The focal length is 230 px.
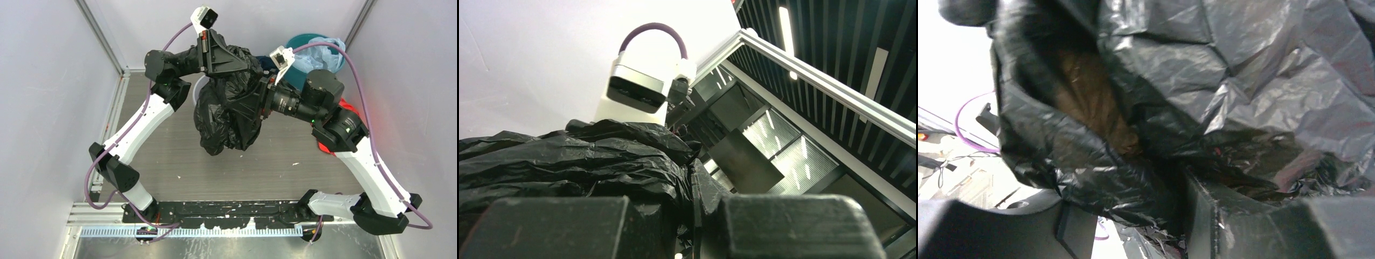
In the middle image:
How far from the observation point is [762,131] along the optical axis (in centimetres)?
368.3

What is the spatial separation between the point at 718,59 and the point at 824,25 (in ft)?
5.487

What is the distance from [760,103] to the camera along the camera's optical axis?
154.11 inches

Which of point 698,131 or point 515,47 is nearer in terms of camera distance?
point 515,47

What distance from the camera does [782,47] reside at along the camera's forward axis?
8.496ft

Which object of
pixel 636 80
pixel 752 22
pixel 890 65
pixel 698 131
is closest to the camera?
pixel 636 80

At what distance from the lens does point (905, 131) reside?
45.7 centimetres

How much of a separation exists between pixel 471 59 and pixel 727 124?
12.708 ft

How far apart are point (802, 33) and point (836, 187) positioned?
1.978 metres

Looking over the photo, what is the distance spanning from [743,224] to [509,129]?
2.637 ft

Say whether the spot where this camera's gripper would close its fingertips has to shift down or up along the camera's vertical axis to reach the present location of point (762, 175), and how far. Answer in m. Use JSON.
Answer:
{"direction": "down", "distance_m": 0.591}

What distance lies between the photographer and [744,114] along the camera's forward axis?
4.106 metres

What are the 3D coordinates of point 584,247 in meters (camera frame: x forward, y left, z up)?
(0.030, 0.013, -0.015)

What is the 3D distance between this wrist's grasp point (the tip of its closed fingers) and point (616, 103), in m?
0.077

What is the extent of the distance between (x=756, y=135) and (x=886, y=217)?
1.841 meters

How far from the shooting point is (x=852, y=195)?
2.833 m

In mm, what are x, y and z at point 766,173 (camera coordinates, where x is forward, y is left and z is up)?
(3194, -1095, -591)

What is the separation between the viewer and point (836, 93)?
0.550 meters

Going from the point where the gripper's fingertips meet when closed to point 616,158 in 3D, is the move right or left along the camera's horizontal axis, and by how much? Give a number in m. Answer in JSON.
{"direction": "left", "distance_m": 0.031}

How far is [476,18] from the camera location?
0.478 meters

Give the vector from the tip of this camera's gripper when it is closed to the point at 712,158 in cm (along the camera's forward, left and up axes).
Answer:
(350.5, -39.7, -41.1)

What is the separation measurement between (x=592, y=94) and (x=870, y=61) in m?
2.039

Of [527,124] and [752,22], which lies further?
[752,22]

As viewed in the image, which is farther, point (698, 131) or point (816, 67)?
point (698, 131)

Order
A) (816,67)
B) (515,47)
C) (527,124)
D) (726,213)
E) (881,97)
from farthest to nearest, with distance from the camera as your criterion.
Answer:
1. (816,67)
2. (881,97)
3. (527,124)
4. (515,47)
5. (726,213)

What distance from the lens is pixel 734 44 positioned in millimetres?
786

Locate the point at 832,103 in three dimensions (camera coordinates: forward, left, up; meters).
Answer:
(2.585, -1.622, 0.309)
